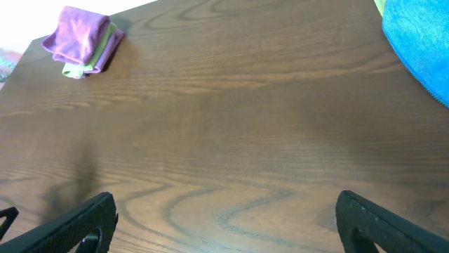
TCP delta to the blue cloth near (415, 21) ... 28 cm to the right, 7 cm up and 29 cm forward
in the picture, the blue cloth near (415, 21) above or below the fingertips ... above
